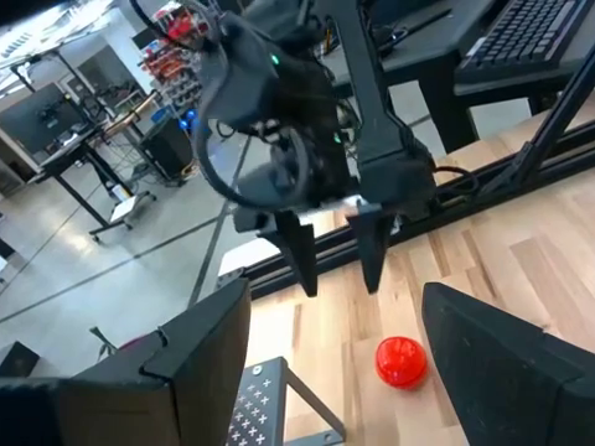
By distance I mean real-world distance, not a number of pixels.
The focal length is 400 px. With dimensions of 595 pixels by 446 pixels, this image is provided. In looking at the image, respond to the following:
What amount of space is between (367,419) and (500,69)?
0.58 m

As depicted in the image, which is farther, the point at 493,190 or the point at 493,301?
the point at 493,190

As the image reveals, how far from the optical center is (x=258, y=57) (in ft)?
0.90

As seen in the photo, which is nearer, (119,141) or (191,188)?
(191,188)

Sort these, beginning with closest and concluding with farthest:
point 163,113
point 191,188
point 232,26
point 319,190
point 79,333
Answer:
point 232,26
point 319,190
point 79,333
point 191,188
point 163,113

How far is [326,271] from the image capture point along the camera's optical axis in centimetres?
63.4

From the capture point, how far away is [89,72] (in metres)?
4.61

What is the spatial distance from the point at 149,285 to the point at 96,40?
334.3cm

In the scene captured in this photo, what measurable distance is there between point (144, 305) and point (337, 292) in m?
2.41

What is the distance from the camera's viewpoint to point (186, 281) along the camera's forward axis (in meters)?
2.63

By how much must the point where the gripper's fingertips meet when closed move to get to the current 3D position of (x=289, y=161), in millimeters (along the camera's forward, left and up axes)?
(190, 17, 66)

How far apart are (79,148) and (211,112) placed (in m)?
3.90

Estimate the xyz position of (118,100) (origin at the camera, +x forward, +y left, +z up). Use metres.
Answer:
(4.770, 2.129, 1.448)

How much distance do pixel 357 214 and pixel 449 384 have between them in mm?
231

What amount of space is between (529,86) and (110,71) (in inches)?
198.85

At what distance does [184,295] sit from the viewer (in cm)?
252.5

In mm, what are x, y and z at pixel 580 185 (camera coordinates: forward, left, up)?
(502, -359, 48)

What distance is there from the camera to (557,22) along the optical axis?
66.1cm

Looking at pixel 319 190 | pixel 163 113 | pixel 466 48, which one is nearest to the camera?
pixel 319 190

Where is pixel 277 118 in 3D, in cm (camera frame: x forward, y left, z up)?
(30.1, 1.5, 7.8)

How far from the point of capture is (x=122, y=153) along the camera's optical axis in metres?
4.81

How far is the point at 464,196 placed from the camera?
22.54 inches

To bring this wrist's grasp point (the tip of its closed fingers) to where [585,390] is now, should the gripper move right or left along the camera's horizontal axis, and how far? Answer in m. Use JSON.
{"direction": "right", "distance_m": 0.029}

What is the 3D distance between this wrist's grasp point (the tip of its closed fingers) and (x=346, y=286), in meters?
0.48

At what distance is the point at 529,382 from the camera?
6.4 cm

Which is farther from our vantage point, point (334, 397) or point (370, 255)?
point (334, 397)

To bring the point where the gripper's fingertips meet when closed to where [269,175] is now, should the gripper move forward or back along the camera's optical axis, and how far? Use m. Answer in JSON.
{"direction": "forward", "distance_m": 0.194}
